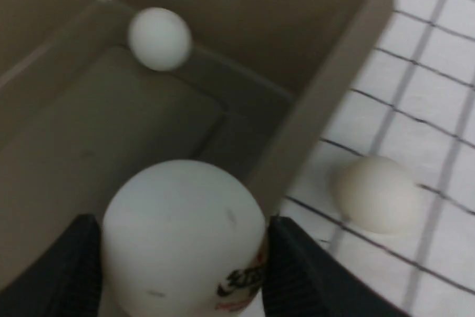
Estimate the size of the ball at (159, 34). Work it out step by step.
True size ≈ 4.1 cm
Opposite edges: (159, 8), (159, 71)
Apparent size = 71 - 8 = 63 px
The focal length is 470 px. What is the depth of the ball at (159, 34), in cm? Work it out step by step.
Distance = focal length × true size / apparent size = 470 × 4.1 / 63 = 30.6 cm
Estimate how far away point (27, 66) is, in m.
0.329
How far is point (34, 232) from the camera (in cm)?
25.6
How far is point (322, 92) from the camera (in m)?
0.211
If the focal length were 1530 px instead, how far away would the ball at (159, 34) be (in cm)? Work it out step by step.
Distance = focal length × true size / apparent size = 1530 × 4.1 / 63 = 99.6 cm
